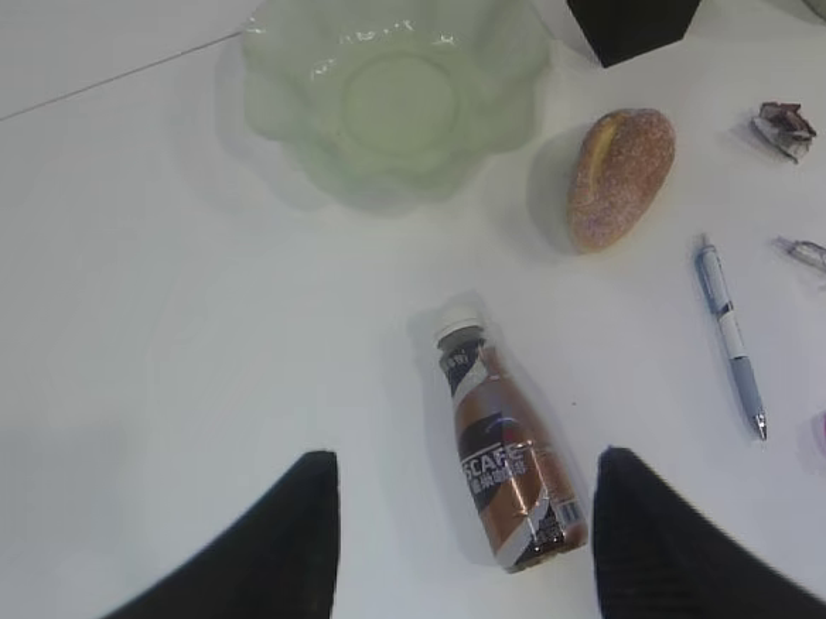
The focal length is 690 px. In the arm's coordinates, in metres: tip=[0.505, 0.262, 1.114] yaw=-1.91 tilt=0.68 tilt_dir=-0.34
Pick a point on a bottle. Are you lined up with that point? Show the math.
Bottle: at (514, 469)
Where the gripper would land if lowered vertically: (457, 530)
Offset right in the picture ≈ 0.033 m
Offset up in the picture ≈ 0.033 m
Picture right, in the arm's axes = (cos(yaw), sin(yaw)) = (cos(-1.91), sin(-1.91)) = (-0.333, -0.943)
Picture up, in the arm's axes = (-sin(yaw), cos(yaw)) = (0.943, -0.333)
Move = offset right * picture right + offset up * picture up = 0.033 * (-0.333, -0.943) + 0.033 * (0.943, -0.333) = (0.020, -0.042) m
Target = tip + move = (0.505, 0.262) + (0.020, -0.042) = (0.525, 0.220) m
Length of the move = sqrt(0.020^2 + (-0.042)^2) = 0.047 m
Lined up (within 0.02 m)? 0.047 >= 0.02, so no
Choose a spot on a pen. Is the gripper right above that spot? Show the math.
Pen: at (709, 260)
Where the gripper would land if lowered vertically: (457, 530)
Offset right in the picture ≈ 0.176 m
Offset up in the picture ≈ 0.183 m
Picture right, in the arm's axes = (cos(yaw), sin(yaw)) = (cos(-1.91), sin(-1.91)) = (-0.333, -0.943)
Picture up, in the arm's axes = (-sin(yaw), cos(yaw)) = (0.943, -0.333)
Move = offset right * picture right + offset up * picture up = 0.176 * (-0.333, -0.943) + 0.183 * (0.943, -0.333) = (0.114, -0.227) m
Target = tip + move = (0.505, 0.262) + (0.114, -0.227) = (0.619, 0.035) m
Length of the move = sqrt(0.114^2 + (-0.227)^2) = 0.254 m
Lined up (within 0.02 m)? 0.254 >= 0.02, so no
